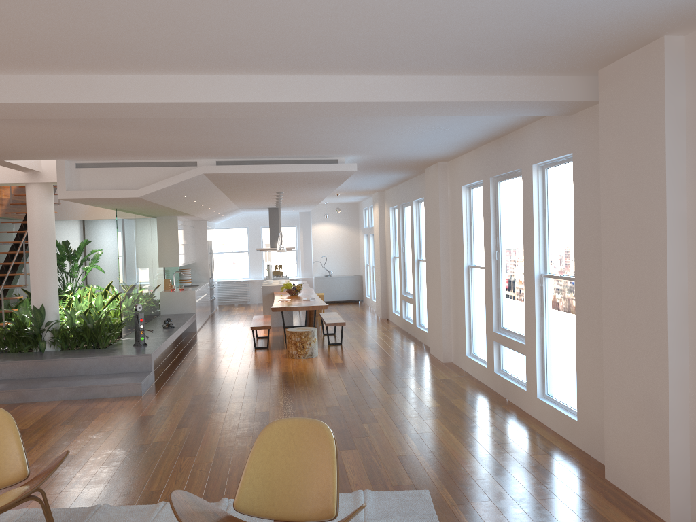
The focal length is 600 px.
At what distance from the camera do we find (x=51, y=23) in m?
2.92

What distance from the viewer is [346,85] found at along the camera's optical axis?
4014mm

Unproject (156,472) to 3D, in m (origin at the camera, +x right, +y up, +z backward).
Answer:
(-1.44, -1.59, -4.54)

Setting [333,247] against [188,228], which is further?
[333,247]

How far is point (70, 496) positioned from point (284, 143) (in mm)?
3658

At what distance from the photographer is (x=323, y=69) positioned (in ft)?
12.6

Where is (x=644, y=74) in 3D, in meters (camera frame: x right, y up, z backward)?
(1.76, 1.11, -3.58)

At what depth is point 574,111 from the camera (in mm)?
4584

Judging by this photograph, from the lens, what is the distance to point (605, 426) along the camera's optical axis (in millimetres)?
4152

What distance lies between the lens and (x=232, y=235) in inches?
667

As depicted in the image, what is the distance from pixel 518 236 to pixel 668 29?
114 inches

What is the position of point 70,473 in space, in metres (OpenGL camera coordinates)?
(-2.11, -1.61, -4.58)

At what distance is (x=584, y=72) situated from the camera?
13.5 feet

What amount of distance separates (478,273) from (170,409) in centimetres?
381

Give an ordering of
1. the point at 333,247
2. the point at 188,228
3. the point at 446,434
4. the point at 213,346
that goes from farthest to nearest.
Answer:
the point at 333,247 > the point at 188,228 > the point at 213,346 > the point at 446,434

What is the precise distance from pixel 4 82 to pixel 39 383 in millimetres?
4377

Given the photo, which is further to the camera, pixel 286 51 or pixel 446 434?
pixel 446 434

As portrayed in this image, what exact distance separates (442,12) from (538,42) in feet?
2.64

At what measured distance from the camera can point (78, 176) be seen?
694cm

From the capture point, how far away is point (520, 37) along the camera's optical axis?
10.9ft

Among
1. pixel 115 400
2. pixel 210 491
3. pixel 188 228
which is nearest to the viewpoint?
pixel 210 491

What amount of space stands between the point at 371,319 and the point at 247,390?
6.13 metres

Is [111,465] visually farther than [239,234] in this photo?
No
